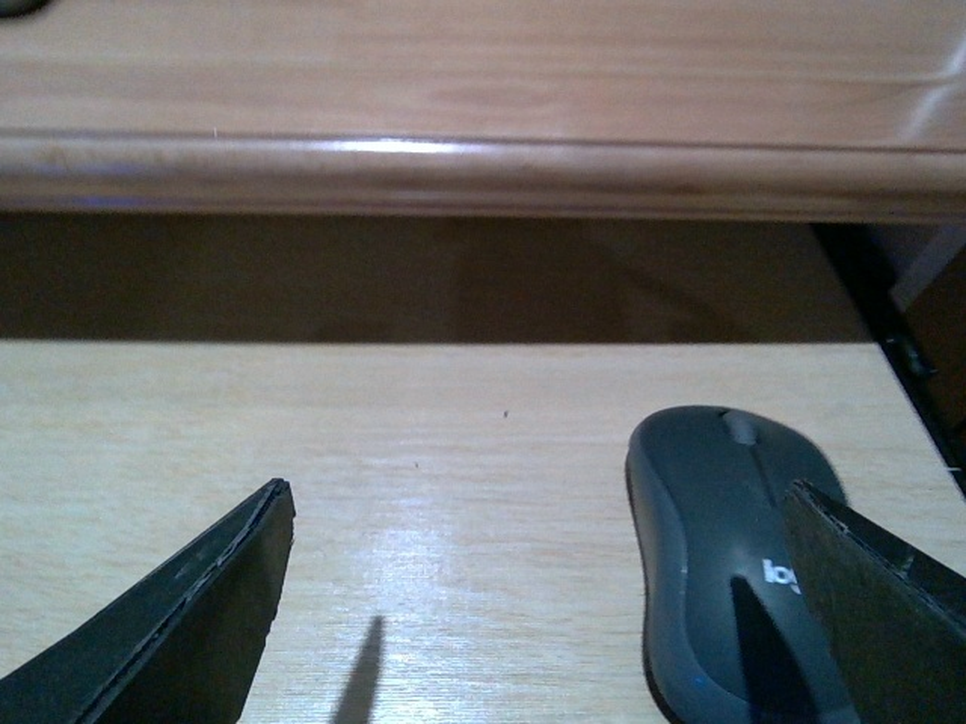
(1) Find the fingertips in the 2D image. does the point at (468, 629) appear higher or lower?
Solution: lower
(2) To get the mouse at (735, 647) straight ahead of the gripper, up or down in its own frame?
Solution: down
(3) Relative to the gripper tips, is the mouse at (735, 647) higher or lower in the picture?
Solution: lower
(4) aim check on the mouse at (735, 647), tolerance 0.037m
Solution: no
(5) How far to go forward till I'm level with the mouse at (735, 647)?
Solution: 0.009m
